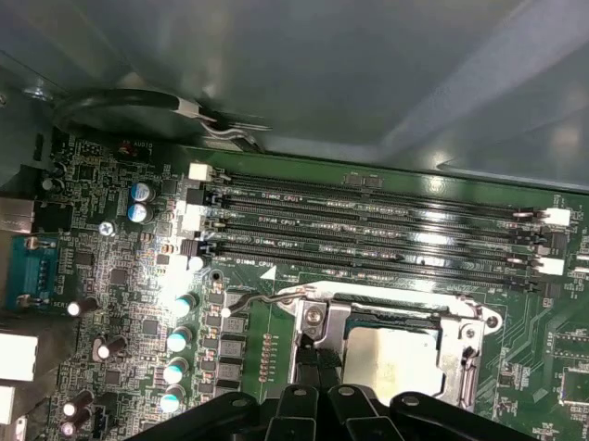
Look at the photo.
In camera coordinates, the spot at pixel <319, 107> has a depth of 0.11 m.
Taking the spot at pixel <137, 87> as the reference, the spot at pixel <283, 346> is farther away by 0.06 m.
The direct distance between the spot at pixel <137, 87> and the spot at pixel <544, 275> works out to 0.17 m.
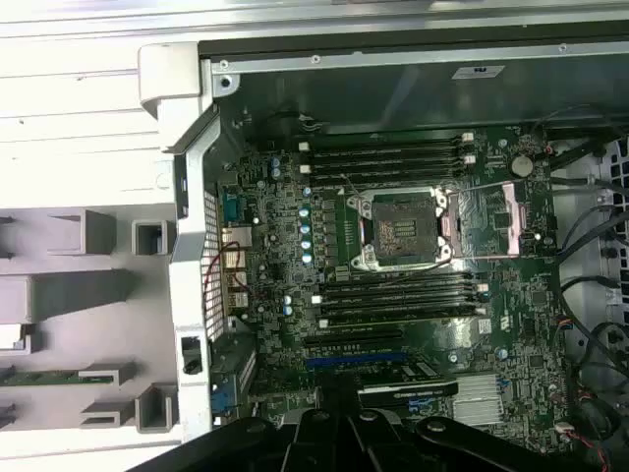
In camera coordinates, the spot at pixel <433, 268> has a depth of 0.36 m.
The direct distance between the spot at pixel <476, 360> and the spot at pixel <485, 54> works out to 0.26 m.
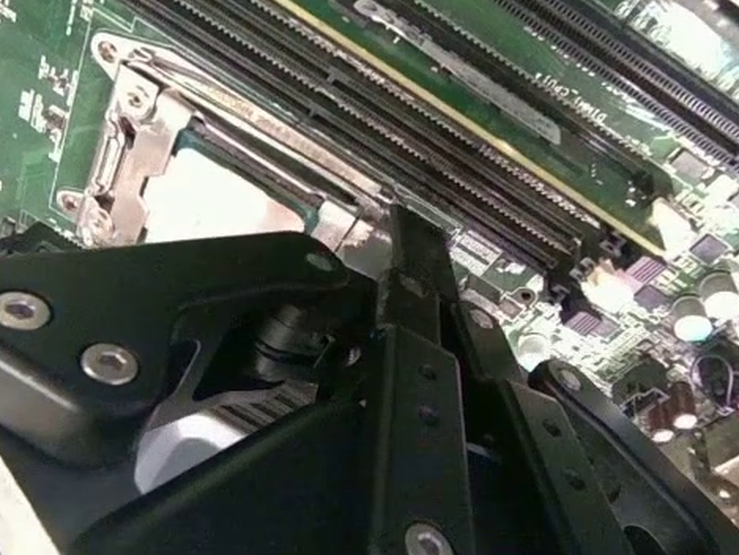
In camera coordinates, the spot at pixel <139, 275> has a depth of 0.09 m.
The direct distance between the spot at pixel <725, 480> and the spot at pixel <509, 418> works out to 0.11 m.
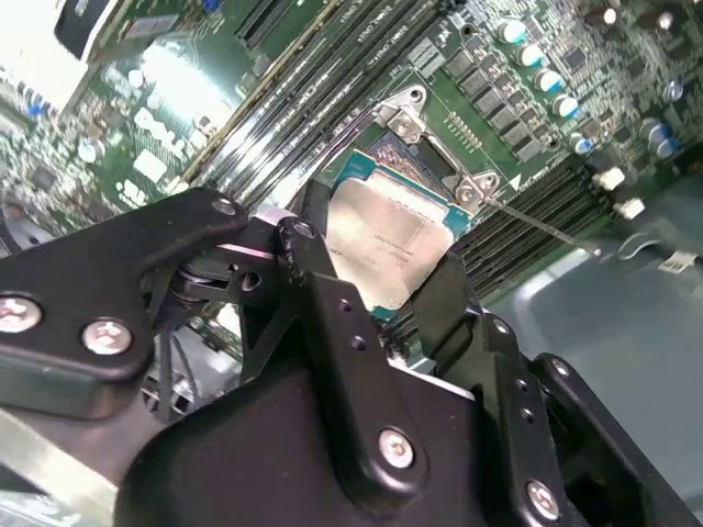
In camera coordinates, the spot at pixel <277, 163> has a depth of 0.21 m.
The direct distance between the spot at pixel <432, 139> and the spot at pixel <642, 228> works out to 0.11 m.
